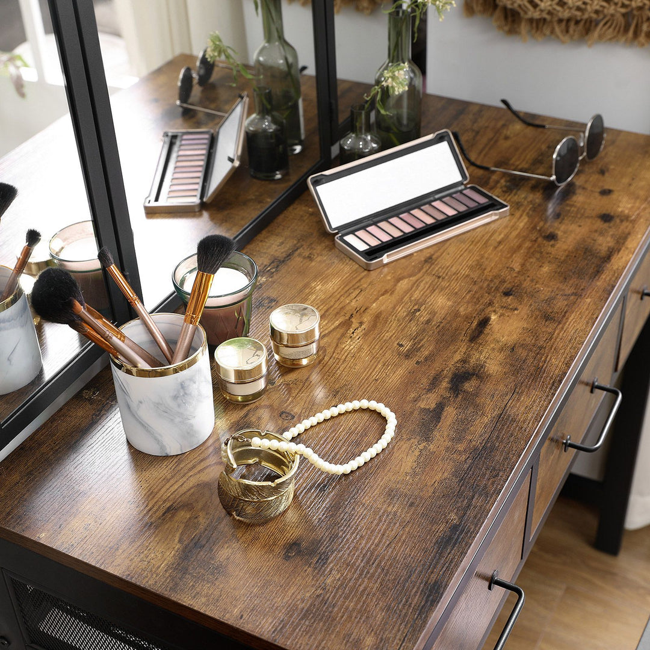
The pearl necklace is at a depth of 1.080 m.
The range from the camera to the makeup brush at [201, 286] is 1.025 m.
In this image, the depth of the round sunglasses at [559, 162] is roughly 1.370 m.
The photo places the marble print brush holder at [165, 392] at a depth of 1.004 m.
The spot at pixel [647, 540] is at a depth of 1.810 m.
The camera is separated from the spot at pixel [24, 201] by 1.029 m.
